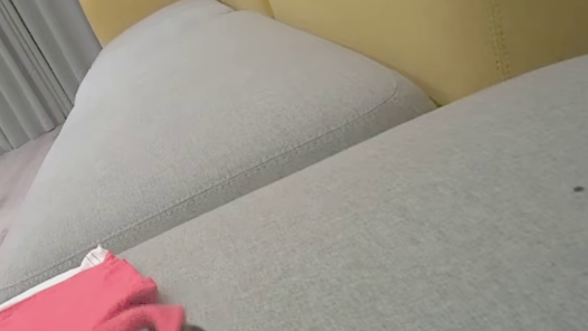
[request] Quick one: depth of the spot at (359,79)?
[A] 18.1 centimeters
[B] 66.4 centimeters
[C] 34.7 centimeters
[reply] B
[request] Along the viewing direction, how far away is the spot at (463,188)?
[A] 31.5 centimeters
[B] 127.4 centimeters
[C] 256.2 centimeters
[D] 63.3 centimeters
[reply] A
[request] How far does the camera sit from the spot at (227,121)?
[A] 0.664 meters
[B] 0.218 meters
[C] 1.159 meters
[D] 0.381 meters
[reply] A
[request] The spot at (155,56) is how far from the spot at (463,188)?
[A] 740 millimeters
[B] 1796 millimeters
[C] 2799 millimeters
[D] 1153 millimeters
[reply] D
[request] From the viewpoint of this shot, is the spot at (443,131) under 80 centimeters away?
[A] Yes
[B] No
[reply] A
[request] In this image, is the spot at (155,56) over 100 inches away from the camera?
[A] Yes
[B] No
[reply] B
